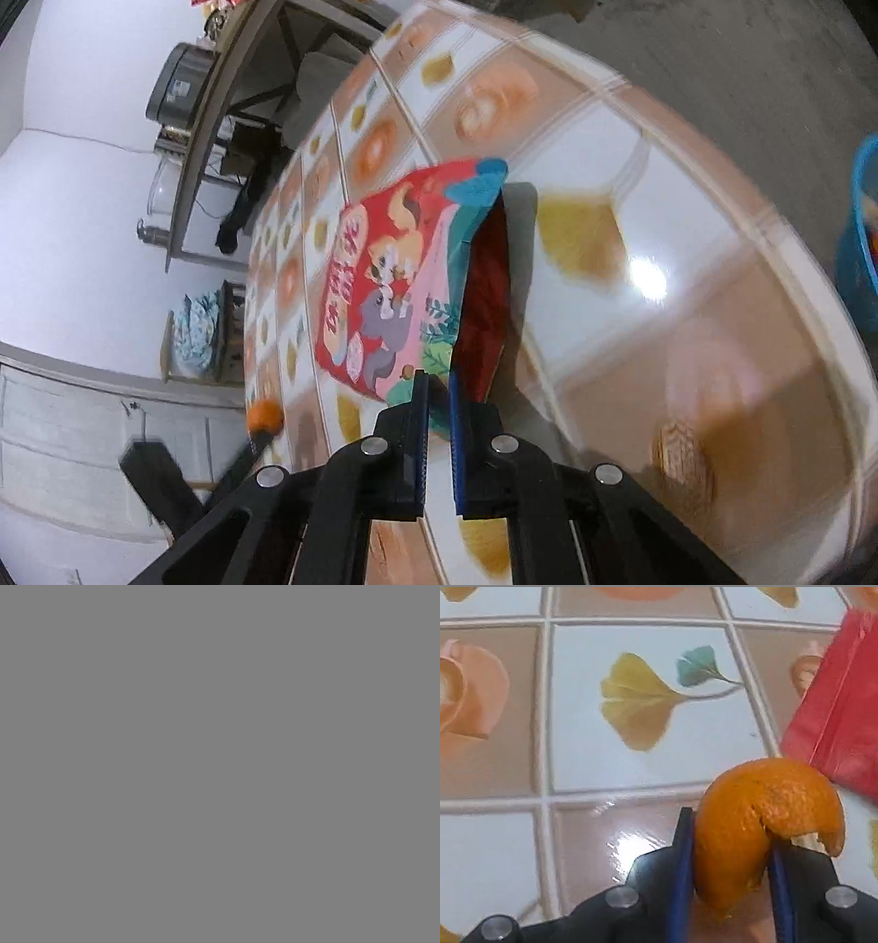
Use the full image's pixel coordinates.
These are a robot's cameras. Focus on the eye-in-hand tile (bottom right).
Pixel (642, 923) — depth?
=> About 76 millimeters
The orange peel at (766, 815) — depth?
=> About 98 millimeters
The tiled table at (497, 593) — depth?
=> About 201 millimeters
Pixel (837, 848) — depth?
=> About 115 millimeters
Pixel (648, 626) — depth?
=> About 206 millimeters
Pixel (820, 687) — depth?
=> About 193 millimeters
